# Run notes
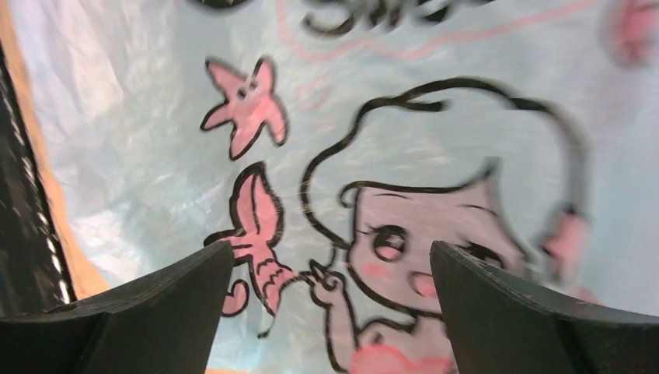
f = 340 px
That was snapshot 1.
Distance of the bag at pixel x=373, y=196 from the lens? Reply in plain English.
From the lens, the bag at pixel x=373, y=196 is about 21 centimeters away.
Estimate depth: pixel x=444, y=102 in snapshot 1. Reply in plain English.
From the look of it, pixel x=444, y=102 in snapshot 1 is 20 centimeters from the camera.
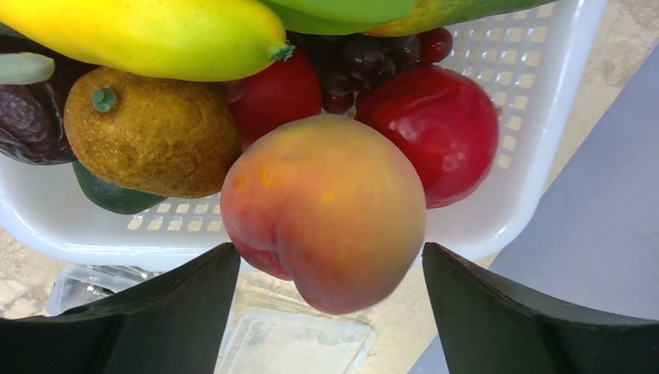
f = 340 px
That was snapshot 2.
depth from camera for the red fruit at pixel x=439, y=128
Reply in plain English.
The camera is separated from the red fruit at pixel x=439, y=128 by 15 centimeters.
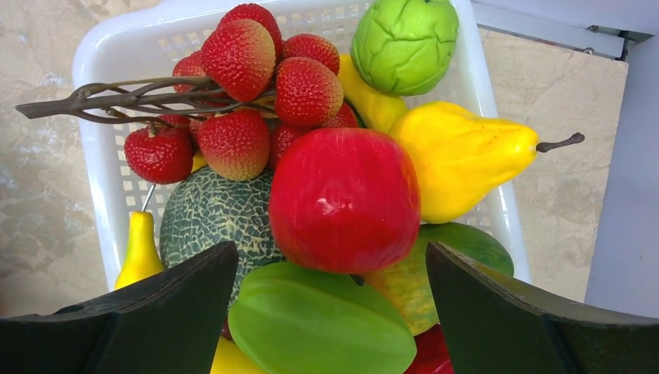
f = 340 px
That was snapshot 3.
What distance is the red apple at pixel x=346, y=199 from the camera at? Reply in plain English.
In this image, the depth of the red apple at pixel x=346, y=199 is roughly 15 centimeters.
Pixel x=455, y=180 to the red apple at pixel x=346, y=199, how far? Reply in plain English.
The distance separating pixel x=455, y=180 and the red apple at pixel x=346, y=199 is roughly 8 centimeters.
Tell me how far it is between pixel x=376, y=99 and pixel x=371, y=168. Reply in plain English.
Measured in 3D, the distance from pixel x=376, y=99 to pixel x=371, y=168 is 11 centimeters.
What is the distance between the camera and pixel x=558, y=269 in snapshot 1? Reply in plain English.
From the lens, pixel x=558, y=269 in snapshot 1 is about 20 centimeters away.
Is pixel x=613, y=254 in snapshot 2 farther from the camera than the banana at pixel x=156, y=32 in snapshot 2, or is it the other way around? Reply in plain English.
Of pixel x=613, y=254 in snapshot 2 and the banana at pixel x=156, y=32 in snapshot 2, the one with the larger depth is pixel x=613, y=254 in snapshot 2.
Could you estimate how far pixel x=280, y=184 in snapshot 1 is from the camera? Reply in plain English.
The range from the camera to pixel x=280, y=184 in snapshot 1 is 22 centimeters.
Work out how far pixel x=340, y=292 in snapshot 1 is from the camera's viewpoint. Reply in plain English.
Relative to the camera, pixel x=340, y=292 in snapshot 1 sits at a depth of 22 centimeters.
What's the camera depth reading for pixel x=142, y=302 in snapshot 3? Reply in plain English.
The distance from the camera to pixel x=142, y=302 in snapshot 3 is 8 centimeters.
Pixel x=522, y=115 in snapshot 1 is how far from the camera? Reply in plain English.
The distance between the camera and pixel x=522, y=115 in snapshot 1 comes out to 19 centimeters.
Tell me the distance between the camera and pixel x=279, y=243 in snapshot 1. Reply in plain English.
The z-distance from the camera to pixel x=279, y=243 in snapshot 1 is 22 centimeters.
